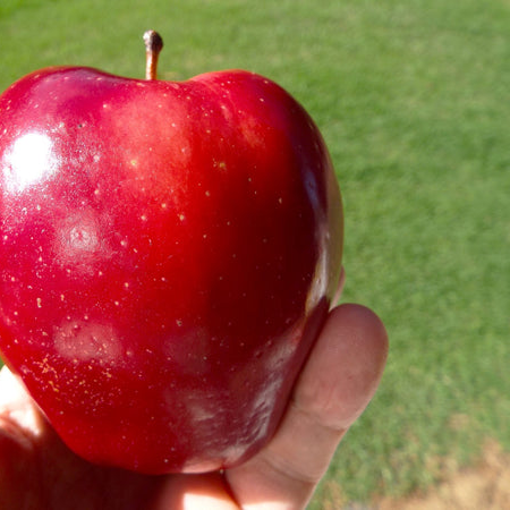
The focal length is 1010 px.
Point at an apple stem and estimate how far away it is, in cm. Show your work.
Location: (152, 52)
Endpoints: (151, 78), (153, 31)
Size in the image = √((153 − 151)² + (78 − 31)²) = 47 px
True size ≈ 1.1 cm
Distance from the camera = focal length × true size / size in the image = 1010 × 1.1 / 47 = 23.6 cm
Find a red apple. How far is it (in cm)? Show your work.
Location: (152, 256)
Endpoints: (87, 69), (223, 467)
Size in the image = √((223 − 87)² + (467 − 69)²) = 421 px
True size ≈ 8.5 cm
Distance from the camera = focal length × true size / size in the image = 1010 × 8.5 / 421 = 20.4 cm
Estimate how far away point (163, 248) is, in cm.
19.6
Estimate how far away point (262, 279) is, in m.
0.202
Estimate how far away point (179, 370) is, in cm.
20.4
